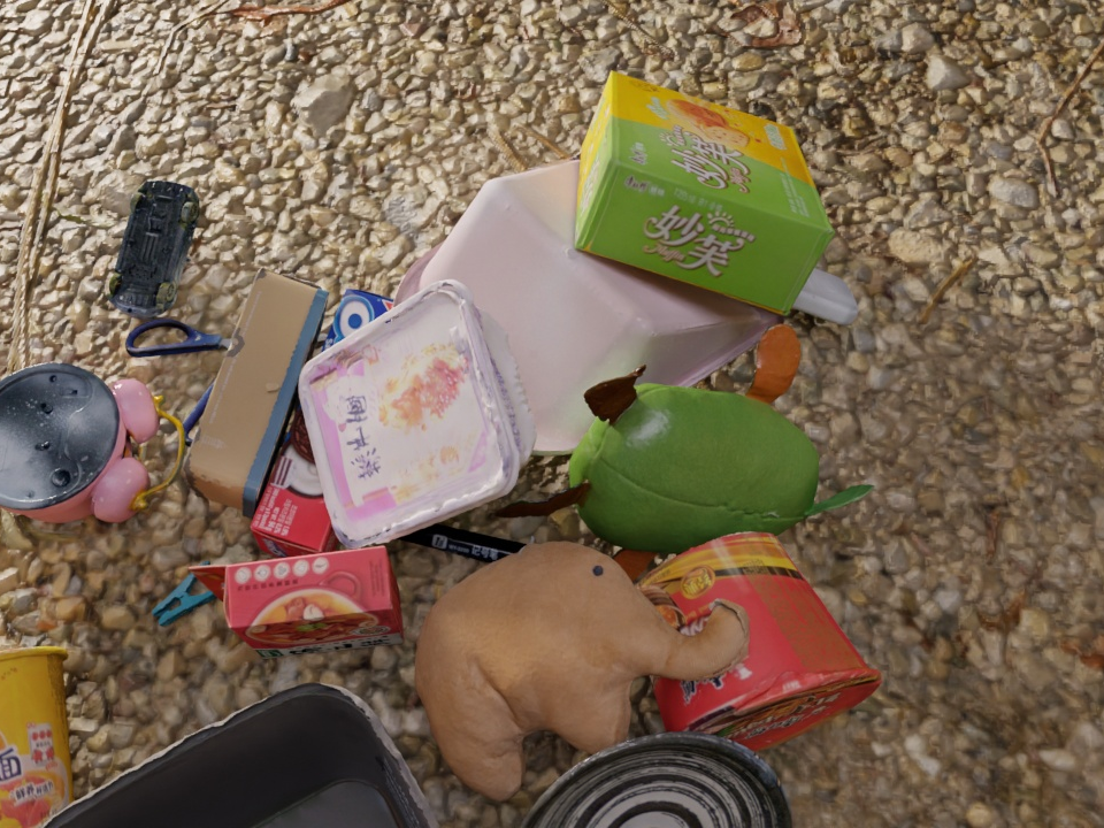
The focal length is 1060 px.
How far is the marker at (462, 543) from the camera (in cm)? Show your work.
Edge pixels: (399, 538), (525, 544)
Actual size across the view ≈ 9.1 cm
Size in pixels = √((525 - 399)² + (544 - 538)²) = 126 px
Depth = focal length · actual size / size in pixels = 1060 · 9.1 / 126 = 76.6 cm
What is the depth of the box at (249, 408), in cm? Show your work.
Edge pixels: (295, 280), (213, 502)
Actual size across the view ≈ 17.3 cm
Size in pixels = √((295 - 213)² + (502 - 280)²) = 237 px
Depth = focal length · actual size / size in pixels = 1060 · 17.3 / 237 = 77.4 cm
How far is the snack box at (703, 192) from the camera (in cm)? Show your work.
Edge pixels: (580, 155), (832, 235)
Actual size across the view ≈ 19.5 cm
Size in pixels = √((832 - 580)² + (235 - 155)²) = 264 px
Depth = focal length · actual size / size in pixels = 1060 · 19.5 / 264 = 78.3 cm
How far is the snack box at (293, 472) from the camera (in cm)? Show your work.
Edge pixels: (348, 290), (290, 555)
Actual size across the view ≈ 20.2 cm
Size in pixels = √((348 - 290)² + (555 - 290)²) = 271 px
Depth = focal length · actual size / size in pixels = 1060 · 20.2 / 271 = 79.0 cm
